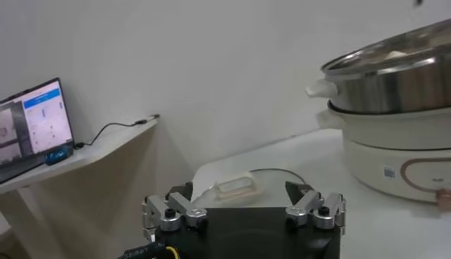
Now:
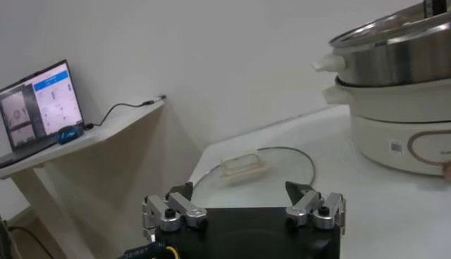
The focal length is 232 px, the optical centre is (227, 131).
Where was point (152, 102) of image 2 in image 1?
[145, 121]
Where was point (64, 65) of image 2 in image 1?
[56, 83]
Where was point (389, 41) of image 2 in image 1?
[378, 72]
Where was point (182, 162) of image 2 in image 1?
[175, 182]
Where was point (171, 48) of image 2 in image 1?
[166, 69]
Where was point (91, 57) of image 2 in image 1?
[85, 75]
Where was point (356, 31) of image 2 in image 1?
[346, 57]
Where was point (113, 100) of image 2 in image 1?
[105, 119]
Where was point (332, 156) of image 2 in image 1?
[326, 179]
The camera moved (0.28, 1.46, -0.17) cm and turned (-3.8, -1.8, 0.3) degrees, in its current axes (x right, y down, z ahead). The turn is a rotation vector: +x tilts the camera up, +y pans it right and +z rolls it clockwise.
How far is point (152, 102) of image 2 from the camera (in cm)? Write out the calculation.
In image 1: (145, 121)
Lens distortion: small
Without the rotation = (145, 121) rotated by (3.8, 1.8, -0.3) degrees = (153, 106)
Disparity in y = 106 - 102 = 4 px, too small to triangulate
Estimated depth ≈ 74.5 cm
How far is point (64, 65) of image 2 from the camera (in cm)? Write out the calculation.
In image 1: (56, 83)
Lens distortion: small
Without the rotation = (56, 83) rotated by (3.8, 1.8, -0.3) degrees = (64, 69)
Disparity in y = 69 - 65 = 4 px, too small to triangulate
Estimated depth ≈ 78.8 cm
